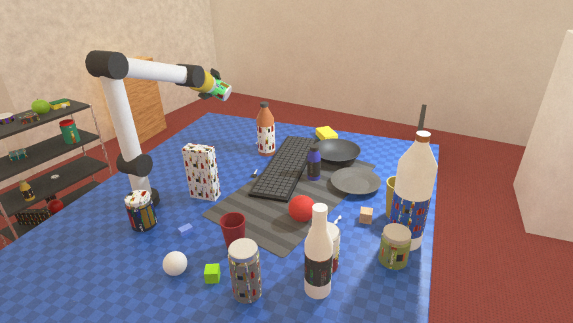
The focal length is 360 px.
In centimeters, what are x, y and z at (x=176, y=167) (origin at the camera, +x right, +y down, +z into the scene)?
(-40.2, 2.3, 130.8)

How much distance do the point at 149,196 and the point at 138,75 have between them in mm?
328

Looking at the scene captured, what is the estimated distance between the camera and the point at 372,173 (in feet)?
3.952

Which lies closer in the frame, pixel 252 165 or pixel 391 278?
pixel 391 278

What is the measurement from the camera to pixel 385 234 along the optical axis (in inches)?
32.94

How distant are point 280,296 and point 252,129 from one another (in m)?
0.906

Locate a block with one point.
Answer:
(366, 215)

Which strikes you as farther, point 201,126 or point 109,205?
point 201,126

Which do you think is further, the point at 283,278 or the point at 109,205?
the point at 109,205

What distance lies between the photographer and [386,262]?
0.857 m

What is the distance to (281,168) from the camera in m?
1.251

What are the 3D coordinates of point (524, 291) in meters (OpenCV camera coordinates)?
(1.217, 0.661, 1.831)

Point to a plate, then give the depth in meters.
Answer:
(355, 180), 1.196 meters

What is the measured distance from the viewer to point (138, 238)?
98.0cm

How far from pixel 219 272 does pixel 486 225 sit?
2.014 m

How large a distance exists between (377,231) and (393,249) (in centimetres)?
15.8

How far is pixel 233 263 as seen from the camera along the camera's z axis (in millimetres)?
732

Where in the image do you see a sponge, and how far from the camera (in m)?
(326, 133), 1.444 m

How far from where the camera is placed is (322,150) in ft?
4.476

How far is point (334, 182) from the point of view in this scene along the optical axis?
3.829 ft
